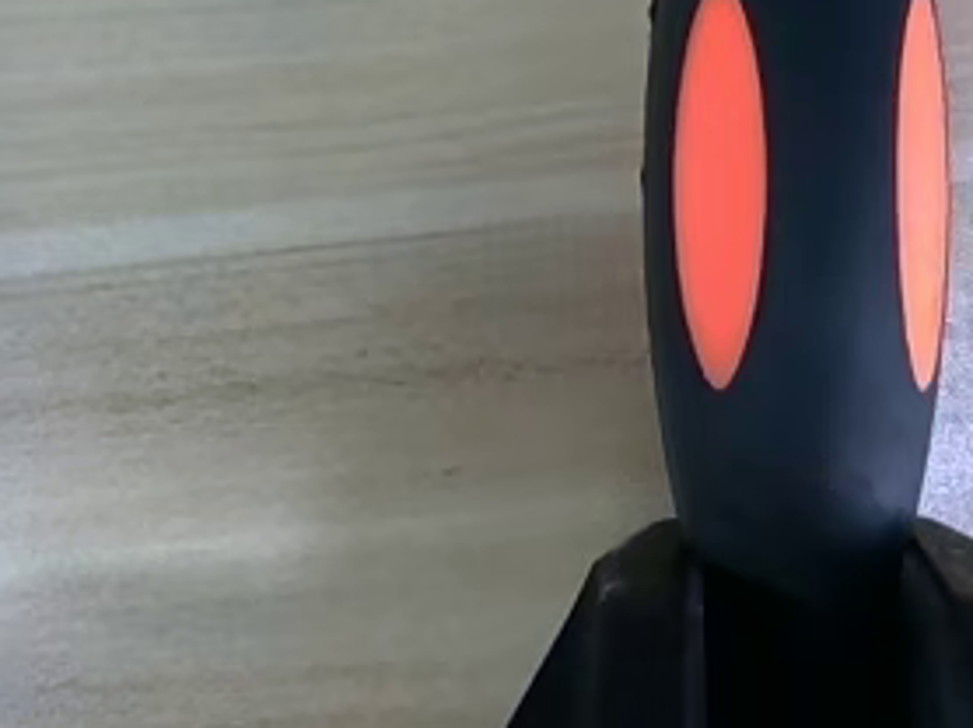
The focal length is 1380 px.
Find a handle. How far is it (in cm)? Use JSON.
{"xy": [792, 152], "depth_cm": 10.0}
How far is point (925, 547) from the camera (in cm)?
10.5
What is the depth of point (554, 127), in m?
0.128
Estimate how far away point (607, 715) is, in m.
0.089
